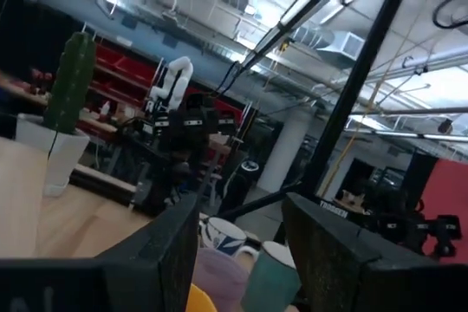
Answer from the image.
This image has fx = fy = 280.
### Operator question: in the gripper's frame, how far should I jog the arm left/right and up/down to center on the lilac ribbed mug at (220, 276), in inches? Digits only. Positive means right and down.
[-0.4, 9.2]

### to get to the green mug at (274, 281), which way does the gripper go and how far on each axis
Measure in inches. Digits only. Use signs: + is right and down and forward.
[3.2, 11.9, 11.0]

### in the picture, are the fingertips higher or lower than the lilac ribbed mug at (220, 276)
higher

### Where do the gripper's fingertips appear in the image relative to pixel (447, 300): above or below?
above

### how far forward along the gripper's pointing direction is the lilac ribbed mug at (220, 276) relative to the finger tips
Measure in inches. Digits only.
8.5

